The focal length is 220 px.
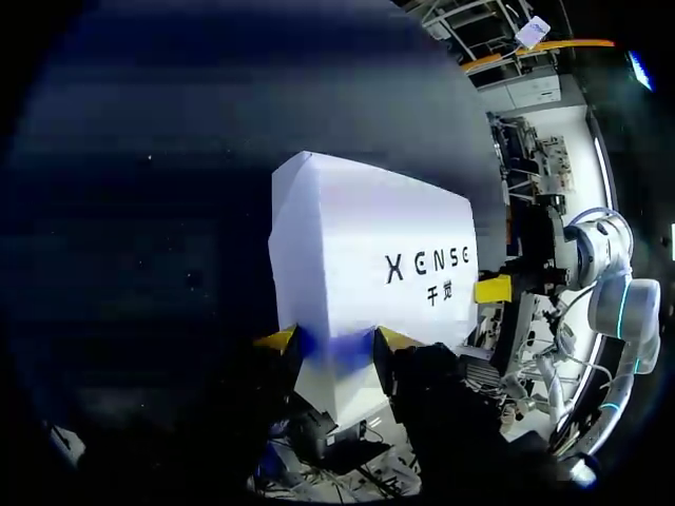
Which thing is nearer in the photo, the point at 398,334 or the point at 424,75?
the point at 398,334

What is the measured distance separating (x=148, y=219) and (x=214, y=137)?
0.197ft

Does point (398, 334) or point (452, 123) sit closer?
point (398, 334)

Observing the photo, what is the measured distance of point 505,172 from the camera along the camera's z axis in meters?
1.205

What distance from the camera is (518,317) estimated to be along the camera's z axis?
0.889 meters

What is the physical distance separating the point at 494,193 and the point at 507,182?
407.2 centimetres

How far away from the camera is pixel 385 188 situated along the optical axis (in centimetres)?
12.4

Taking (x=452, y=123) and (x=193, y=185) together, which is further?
(x=452, y=123)

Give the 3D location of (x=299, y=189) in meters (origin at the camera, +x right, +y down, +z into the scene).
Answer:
(-0.020, -0.028, 0.104)

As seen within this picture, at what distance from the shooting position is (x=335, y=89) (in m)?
0.156

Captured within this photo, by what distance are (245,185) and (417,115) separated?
228 mm

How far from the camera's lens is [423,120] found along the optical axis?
9.41 inches

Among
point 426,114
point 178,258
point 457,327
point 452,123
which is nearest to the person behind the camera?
point 178,258

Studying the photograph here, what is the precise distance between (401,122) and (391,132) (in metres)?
0.027

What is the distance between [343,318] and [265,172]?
95 millimetres

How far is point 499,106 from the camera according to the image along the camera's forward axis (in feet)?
8.786

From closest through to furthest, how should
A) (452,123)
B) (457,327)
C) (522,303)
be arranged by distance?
(457,327) < (452,123) < (522,303)

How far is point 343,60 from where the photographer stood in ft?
0.532

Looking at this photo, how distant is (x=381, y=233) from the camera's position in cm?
11.7

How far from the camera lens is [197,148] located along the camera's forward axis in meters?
0.099

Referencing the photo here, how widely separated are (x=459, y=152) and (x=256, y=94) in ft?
1.042

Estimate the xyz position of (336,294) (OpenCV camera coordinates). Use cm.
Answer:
(-0.1, 2.1, 9.8)

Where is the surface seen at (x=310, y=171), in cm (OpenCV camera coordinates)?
(-1.3, -3.6, 10.0)
